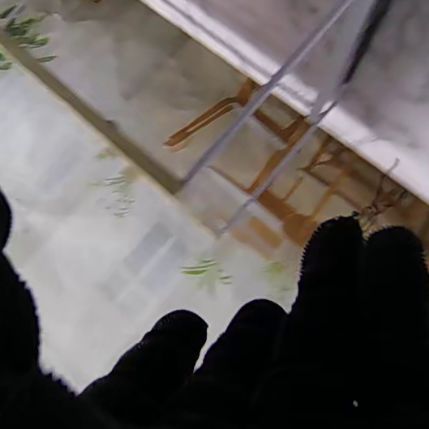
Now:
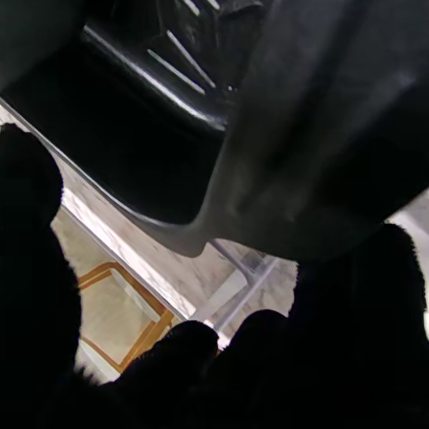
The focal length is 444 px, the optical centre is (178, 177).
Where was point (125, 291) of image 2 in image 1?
[247, 122]
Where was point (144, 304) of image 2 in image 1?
[268, 132]
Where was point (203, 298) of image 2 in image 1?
[332, 72]
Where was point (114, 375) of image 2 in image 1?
[244, 196]
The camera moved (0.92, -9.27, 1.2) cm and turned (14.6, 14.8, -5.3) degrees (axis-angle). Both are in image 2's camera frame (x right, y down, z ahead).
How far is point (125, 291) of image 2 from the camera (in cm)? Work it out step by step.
Match in image 1: (247, 122)
Lens distortion: small
Corrected for the turn = (247, 122) rotated by (-14.6, -14.8, 5.3) degrees = (131, 237)
Parallax in y = 237 - 291 = -54 px
Pixels from centre = 237 - 177 = 60 px
Depth = (focal length * move down - pixels from centre * move ahead) / parallax = (444 * (-9.27) - 60 * 1.2) / (-54) = (-4115.88 - 72) / (-54) = -4187.88 / (-54) = 77.6 cm
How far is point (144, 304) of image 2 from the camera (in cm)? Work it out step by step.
Match in image 1: (268, 132)
Lens distortion: small
Corrected for the turn = (268, 132) rotated by (-14.6, -14.8, 5.3) degrees = (150, 249)
Parallax in y = 249 - 304 = -55 px
Pixels from centre = 249 - 177 = 72 px
Depth = (focal length * move down - pixels from centre * move ahead) / parallax = (444 * (-9.27) - 72 * 1.2) / (-55) = (-4115.88 - 86.4) / (-55) = -4202.28 / (-55) = 76.4 cm
